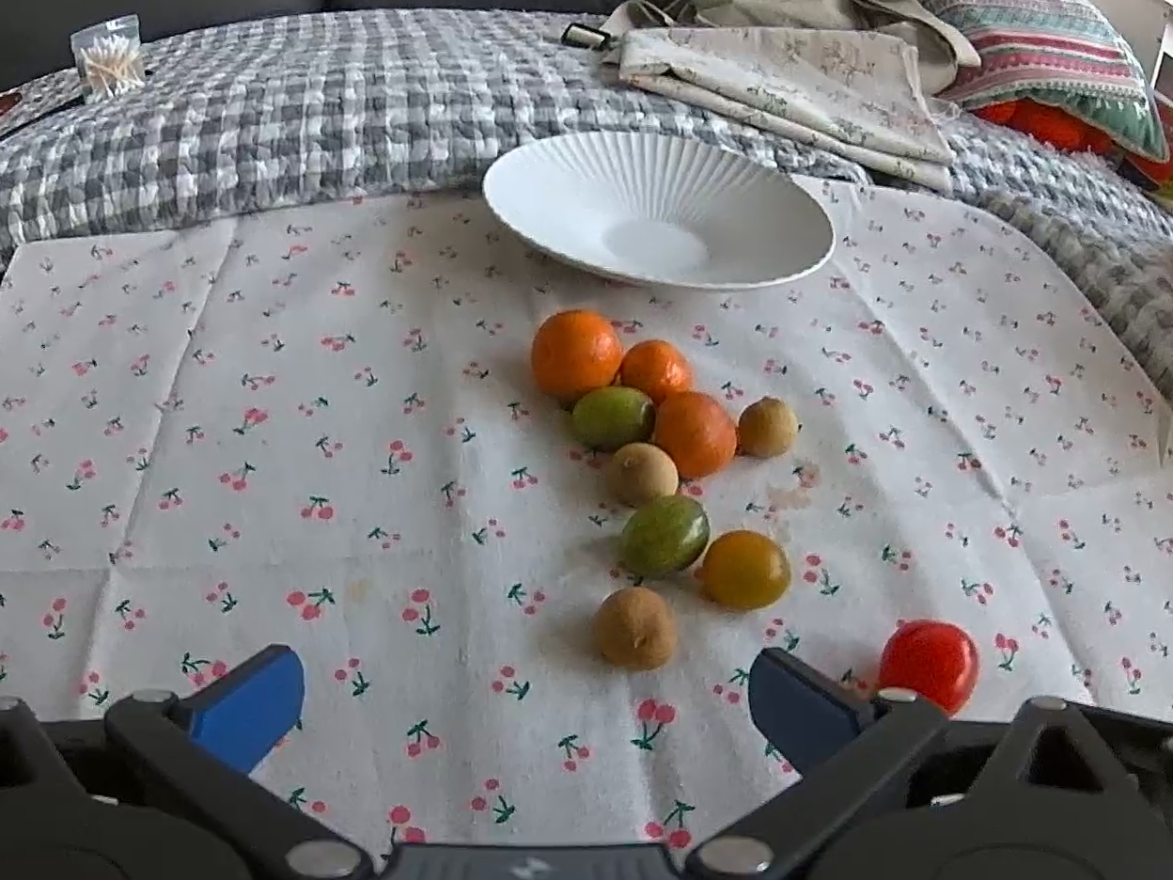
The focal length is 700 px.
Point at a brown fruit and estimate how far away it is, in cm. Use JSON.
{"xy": [633, 621], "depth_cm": 22.4}
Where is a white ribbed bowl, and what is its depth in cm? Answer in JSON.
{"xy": [629, 206], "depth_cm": 44.5}
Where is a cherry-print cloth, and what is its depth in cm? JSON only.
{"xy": [195, 447], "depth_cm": 29.9}
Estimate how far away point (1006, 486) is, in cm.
29.3
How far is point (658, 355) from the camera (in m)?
0.31
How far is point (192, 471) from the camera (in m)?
0.29
